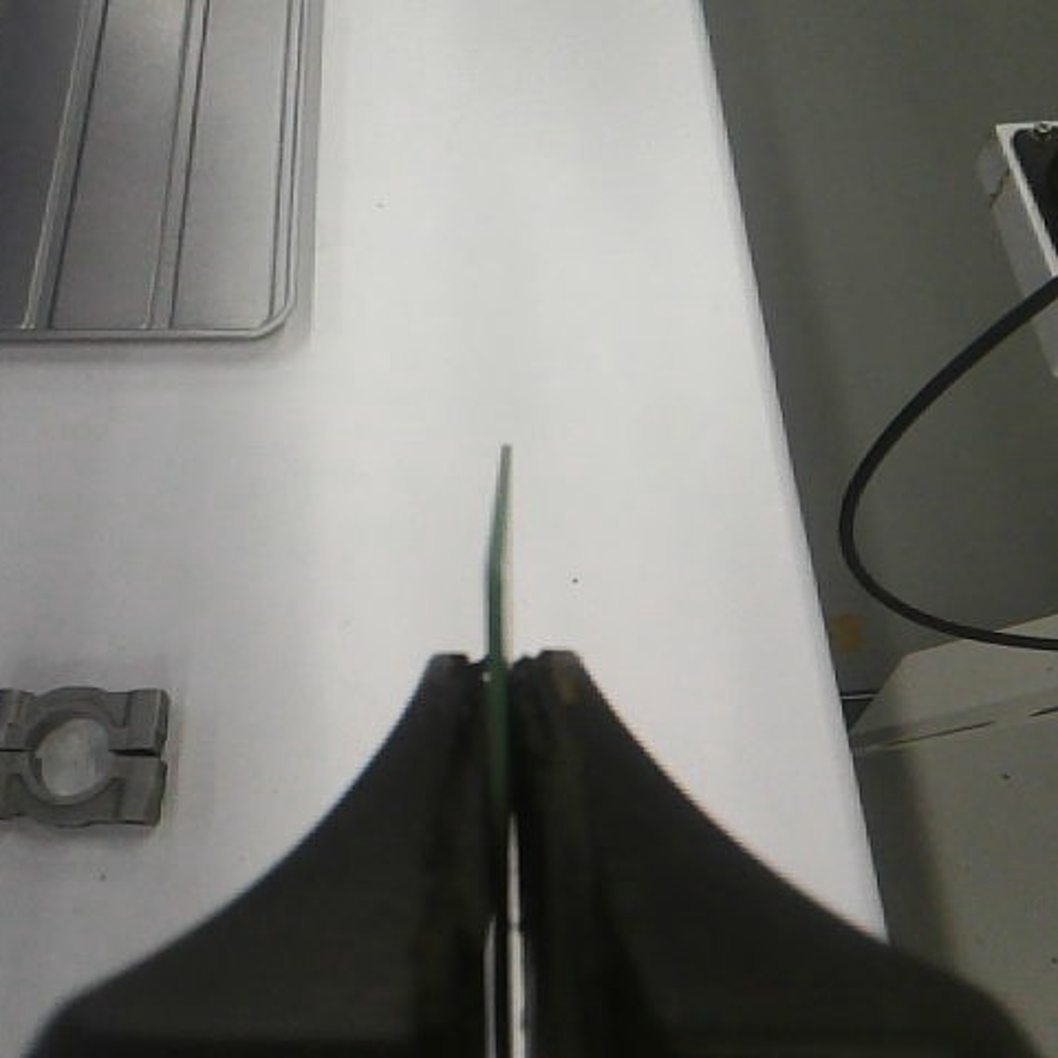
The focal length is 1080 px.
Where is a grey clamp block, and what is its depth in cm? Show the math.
Location: (131, 772)
Opposite edges: (69, 826), (73, 689)
Size in the image = √((73 - 69)² + (826 - 689)²) = 137 px
Real size ≈ 4.0 cm
Depth = focal length × real size / size in the image = 1080 × 4.0 / 137 = 31.5 cm
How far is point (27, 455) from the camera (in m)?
0.38
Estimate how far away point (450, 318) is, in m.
0.41
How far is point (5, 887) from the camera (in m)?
0.31
